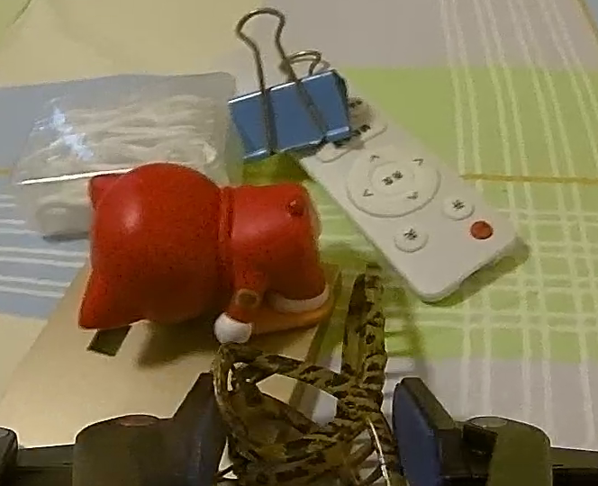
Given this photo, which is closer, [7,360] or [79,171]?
[7,360]

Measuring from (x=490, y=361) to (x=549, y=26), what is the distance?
0.19 metres

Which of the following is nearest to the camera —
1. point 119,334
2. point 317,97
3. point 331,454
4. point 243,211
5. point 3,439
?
point 3,439

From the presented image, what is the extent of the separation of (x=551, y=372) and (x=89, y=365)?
137mm

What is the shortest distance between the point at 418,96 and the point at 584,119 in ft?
0.23

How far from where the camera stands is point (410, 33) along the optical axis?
310 mm

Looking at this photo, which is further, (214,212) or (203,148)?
(203,148)

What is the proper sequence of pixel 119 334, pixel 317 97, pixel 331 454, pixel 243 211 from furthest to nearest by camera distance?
pixel 317 97, pixel 119 334, pixel 243 211, pixel 331 454

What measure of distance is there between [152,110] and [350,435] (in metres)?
0.16

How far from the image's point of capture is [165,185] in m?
0.18

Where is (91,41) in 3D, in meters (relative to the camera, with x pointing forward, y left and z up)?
(0.357, 0.118, 0.113)

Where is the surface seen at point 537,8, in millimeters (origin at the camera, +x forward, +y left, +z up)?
(313, -121, 119)

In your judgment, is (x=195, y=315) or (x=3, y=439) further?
(x=195, y=315)

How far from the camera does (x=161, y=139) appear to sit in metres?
0.24

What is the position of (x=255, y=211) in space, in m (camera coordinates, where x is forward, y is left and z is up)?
(0.180, 0.012, 0.008)

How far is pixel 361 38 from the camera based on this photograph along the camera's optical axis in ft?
1.03

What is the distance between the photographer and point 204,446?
105 millimetres

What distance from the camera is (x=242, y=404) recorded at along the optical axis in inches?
5.32

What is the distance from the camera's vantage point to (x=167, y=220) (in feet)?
0.58

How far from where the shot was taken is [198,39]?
33.6 centimetres

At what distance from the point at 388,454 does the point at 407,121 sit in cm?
16.6

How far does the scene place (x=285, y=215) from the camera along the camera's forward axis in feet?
0.59

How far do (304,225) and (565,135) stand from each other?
12.7cm
